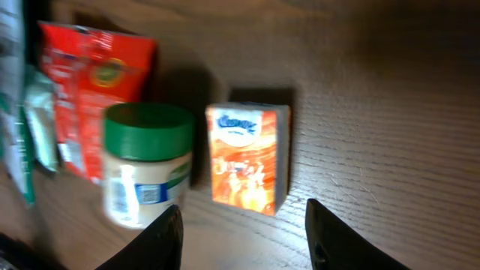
Is the orange tissue pack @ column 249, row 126 situated within 10cm of the tips of the gripper's fingers, straight-line? Return a boolean. Answer: true
To get the green-lidded jar over to the orange tissue pack, would it have to go right or left in the image? Answer: right
